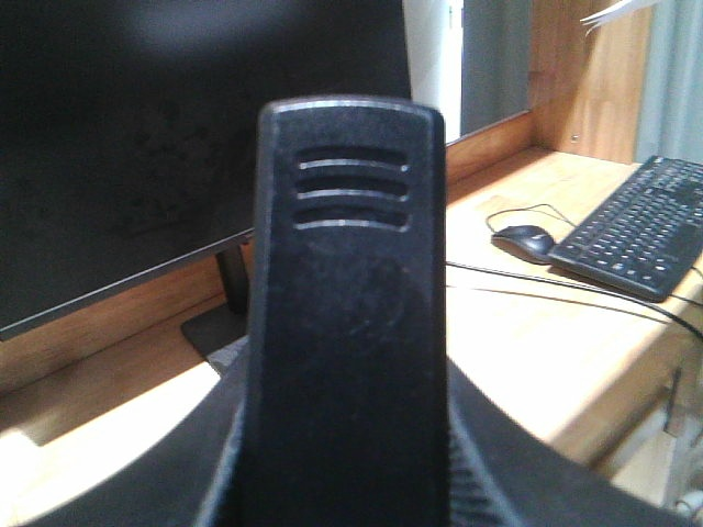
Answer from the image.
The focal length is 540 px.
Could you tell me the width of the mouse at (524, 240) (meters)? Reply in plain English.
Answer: A grasp on the mouse at (524, 240) requires a jaw opening of about 0.05 meters.
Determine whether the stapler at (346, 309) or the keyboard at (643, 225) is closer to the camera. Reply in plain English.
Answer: Comparing the stapler at (346, 309) with the keyboard at (643, 225), the nearer to the camera is the stapler.
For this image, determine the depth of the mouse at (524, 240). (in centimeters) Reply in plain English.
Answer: Along the camera's viewing axis, the mouse at (524, 240) is 80 centimeters out.
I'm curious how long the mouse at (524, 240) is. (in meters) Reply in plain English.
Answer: The physical length of the mouse at (524, 240) comes to roughly 0.08 meters.
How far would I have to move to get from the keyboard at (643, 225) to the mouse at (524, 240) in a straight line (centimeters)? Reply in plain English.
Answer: The straight-line distance between the keyboard at (643, 225) and the mouse at (524, 240) is 17 centimeters.
